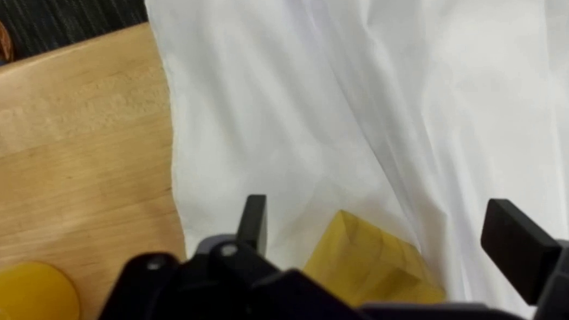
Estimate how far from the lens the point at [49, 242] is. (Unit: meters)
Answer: The point at [49, 242] sits about 0.252 m away.
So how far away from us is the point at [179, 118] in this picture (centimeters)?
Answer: The depth is 22.7 cm.
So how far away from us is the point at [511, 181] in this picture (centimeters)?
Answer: That's 21.5 cm.
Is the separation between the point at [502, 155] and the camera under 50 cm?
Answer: yes
